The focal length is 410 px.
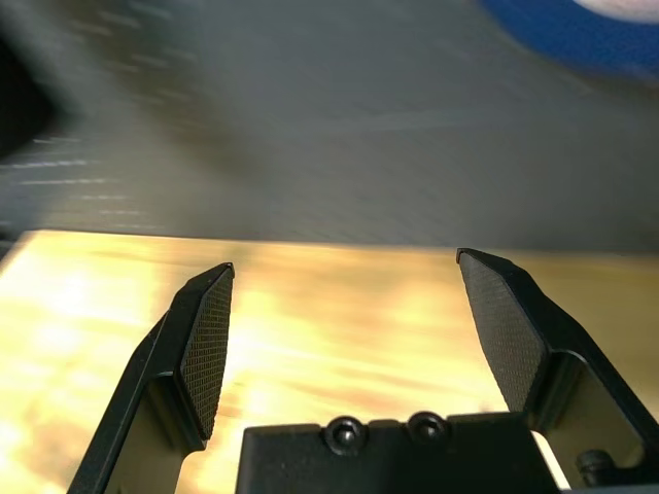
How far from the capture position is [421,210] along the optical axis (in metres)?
0.296

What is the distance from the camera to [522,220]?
0.909ft

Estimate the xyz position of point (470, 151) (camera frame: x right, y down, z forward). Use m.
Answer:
(0.087, -0.057, 0.240)

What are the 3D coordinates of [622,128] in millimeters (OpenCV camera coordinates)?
(151, -60, 202)

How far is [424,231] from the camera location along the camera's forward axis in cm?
31.3

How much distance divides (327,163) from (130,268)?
269mm

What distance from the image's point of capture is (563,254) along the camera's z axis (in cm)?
28.7

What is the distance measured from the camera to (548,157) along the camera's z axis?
0.229 metres

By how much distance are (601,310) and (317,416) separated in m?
0.198

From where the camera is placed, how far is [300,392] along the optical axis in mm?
288

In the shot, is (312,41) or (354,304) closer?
(312,41)

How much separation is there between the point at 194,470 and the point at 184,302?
0.779 feet

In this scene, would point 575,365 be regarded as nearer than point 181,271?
Yes

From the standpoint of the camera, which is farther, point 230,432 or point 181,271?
point 181,271

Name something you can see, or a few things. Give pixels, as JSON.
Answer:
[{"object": "tape ring", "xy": [577, 31]}]

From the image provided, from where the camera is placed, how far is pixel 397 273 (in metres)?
0.317

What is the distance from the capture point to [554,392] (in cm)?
8.2

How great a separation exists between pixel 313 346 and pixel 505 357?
0.719 feet
